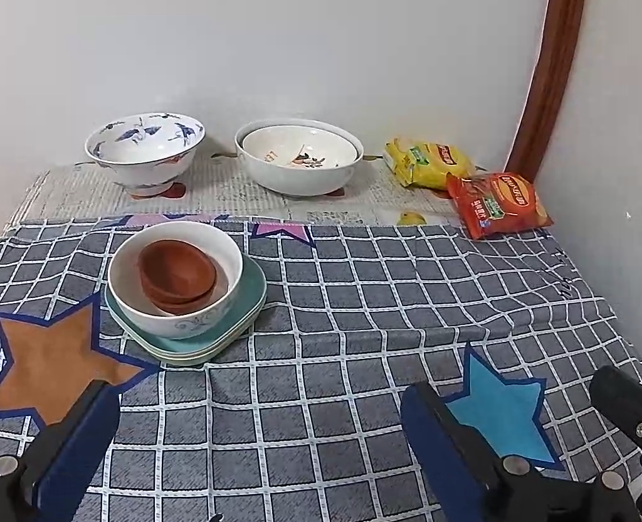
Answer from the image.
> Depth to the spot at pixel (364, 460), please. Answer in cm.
28.9 cm
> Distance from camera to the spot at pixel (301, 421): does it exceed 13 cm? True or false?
true
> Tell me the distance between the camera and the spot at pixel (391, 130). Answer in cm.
71.4 cm
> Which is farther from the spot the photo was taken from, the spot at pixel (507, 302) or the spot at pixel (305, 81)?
the spot at pixel (305, 81)
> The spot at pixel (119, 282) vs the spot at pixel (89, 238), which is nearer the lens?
the spot at pixel (119, 282)
